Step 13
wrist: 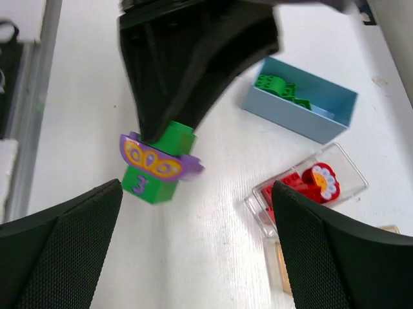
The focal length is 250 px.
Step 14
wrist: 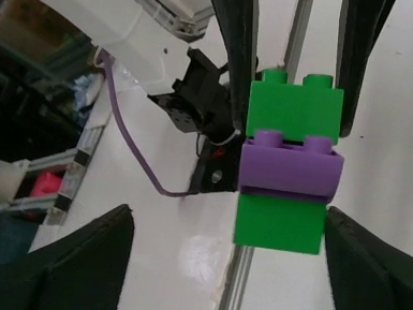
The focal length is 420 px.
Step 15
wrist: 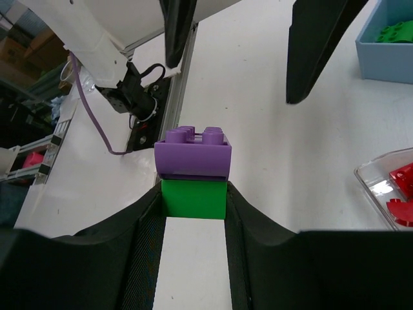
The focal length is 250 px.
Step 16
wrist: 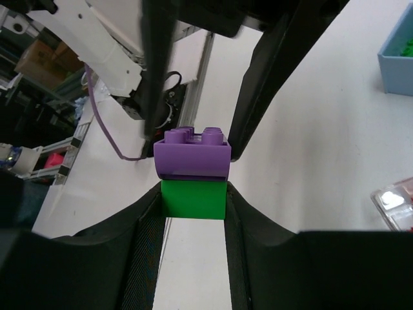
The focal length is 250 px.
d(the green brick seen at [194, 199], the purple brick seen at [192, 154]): 26 millimeters
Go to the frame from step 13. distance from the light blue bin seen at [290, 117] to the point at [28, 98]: 454 millimeters
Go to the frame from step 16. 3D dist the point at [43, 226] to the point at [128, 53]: 634 millimeters
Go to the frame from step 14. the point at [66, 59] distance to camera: 4253 millimeters
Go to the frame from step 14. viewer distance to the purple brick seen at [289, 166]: 129 millimeters
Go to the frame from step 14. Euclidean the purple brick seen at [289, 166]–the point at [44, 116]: 2498 millimeters
